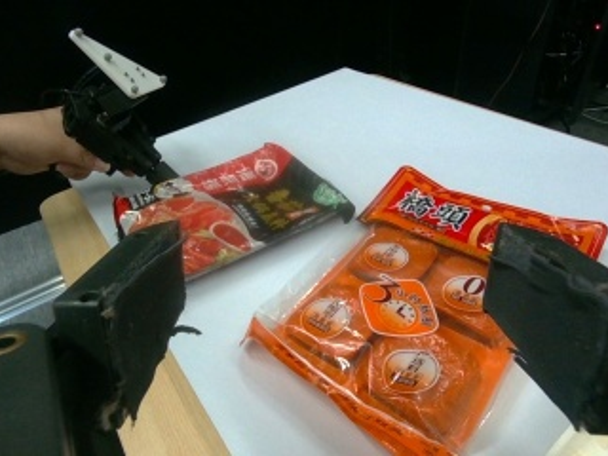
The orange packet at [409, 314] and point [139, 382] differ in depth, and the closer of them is point [139, 382].
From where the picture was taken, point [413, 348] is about 10.5 inches away.
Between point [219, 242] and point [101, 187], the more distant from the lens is point [101, 187].
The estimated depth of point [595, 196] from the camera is 15.8 inches.
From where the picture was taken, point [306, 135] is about 21.9 inches away.
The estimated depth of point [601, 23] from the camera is 54.1 inches.
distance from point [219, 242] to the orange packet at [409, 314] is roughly 6.8 inches
